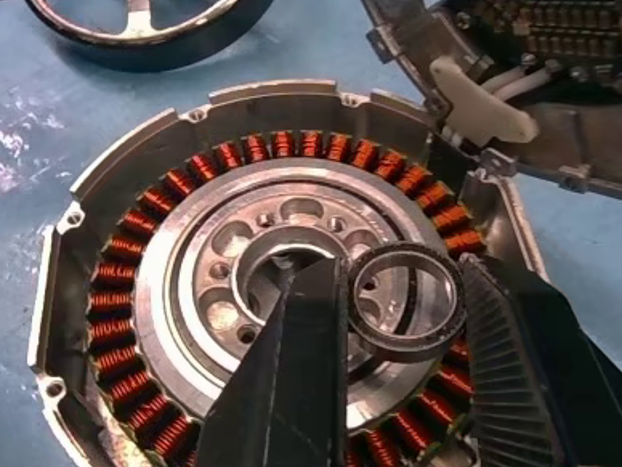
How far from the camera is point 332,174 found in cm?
13.8

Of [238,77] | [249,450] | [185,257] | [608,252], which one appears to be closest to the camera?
[249,450]

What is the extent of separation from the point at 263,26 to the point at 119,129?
2.27 inches

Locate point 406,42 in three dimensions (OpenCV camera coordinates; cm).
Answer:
(2.0, -4.0, 13.1)

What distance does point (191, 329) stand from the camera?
0.12m

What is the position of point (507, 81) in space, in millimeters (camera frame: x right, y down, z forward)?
(36, -28, 115)

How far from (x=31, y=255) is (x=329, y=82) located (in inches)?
3.48

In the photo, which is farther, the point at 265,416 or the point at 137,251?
the point at 137,251

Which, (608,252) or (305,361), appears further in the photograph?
(608,252)

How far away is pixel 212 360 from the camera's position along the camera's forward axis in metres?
0.12

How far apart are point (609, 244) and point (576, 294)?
1.7 cm

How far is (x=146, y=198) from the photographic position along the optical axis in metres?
0.14

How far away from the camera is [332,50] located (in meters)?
0.20

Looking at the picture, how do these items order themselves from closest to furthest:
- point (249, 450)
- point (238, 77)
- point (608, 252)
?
1. point (249, 450)
2. point (608, 252)
3. point (238, 77)

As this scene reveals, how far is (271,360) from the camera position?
2.91 inches

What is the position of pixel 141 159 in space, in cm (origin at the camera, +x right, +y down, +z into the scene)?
(-3.7, -1.6, 14.2)

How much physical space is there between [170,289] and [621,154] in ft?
0.28

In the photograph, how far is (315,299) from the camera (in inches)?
3.37

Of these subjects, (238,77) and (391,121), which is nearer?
(391,121)

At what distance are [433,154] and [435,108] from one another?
1.2cm

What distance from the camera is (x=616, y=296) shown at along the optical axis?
15.0 cm

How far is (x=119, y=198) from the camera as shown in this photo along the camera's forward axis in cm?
13.9

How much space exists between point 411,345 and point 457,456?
0.03 metres
